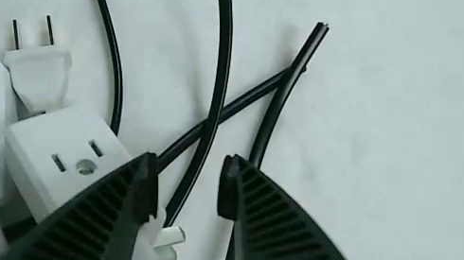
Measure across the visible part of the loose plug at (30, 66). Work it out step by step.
Actual size ≈ 2.2 cm
Endpoints: (10, 74), (69, 52)
Apparent size = √((69 - 10)² + (74 - 52)²) = 63 px
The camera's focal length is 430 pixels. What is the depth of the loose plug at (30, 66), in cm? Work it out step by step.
Depth = focal length · actual size / apparent size = 430 · 2.2 / 63 = 15.0 cm
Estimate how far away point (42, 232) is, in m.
0.098
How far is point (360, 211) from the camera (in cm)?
16.5
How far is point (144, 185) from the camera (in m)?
0.126
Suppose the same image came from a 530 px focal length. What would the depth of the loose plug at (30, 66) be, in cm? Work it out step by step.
Depth = focal length · actual size / apparent size = 530 · 2.2 / 63 = 18.5 cm
